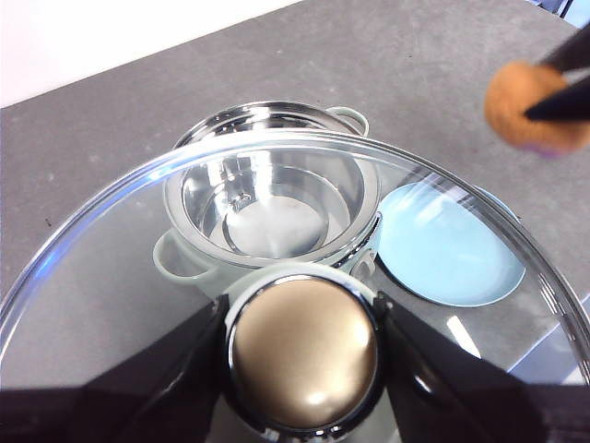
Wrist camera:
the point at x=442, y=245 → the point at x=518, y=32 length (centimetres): 57.0
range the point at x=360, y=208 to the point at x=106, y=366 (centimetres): 33.6
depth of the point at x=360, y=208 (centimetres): 44.3
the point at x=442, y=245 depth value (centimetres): 55.8
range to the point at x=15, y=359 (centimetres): 47.7
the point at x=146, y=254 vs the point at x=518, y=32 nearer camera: point at x=146, y=254
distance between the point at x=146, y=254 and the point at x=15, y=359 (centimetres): 18.5
